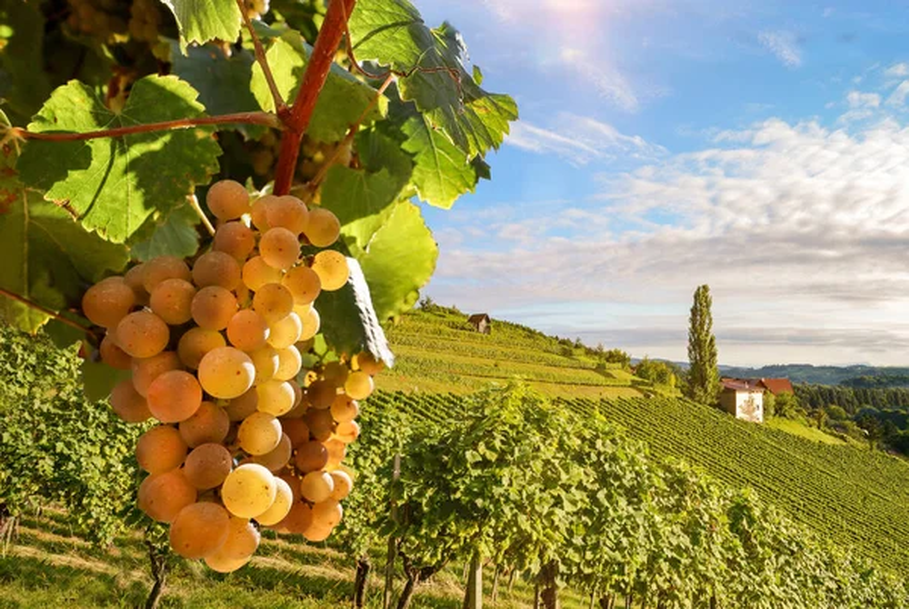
Quick one: is the bunch of grapes seen at column 237, row 381 under 0.2 metres wide? yes
I'm wondering whether the single grape seen at column 199, row 530 is less wide than 0.05 metres. yes
Would the green grape leaf seen at column 123, row 159 go between two walls 0.16 metres apart? yes
What is the true length of the bunch of grapes seen at column 237, row 381, not its size in pixels, in metres? around 0.124 metres
The grape vine stem seen at column 155, row 128 — real length, in metres? around 0.084 metres
Find the distance between the green grape leaf seen at column 123, row 159 and the camera. Answer in metres. around 0.318 metres
Report the depth value at the bunch of grapes seen at column 237, row 381. Answer in metres. around 0.272 metres
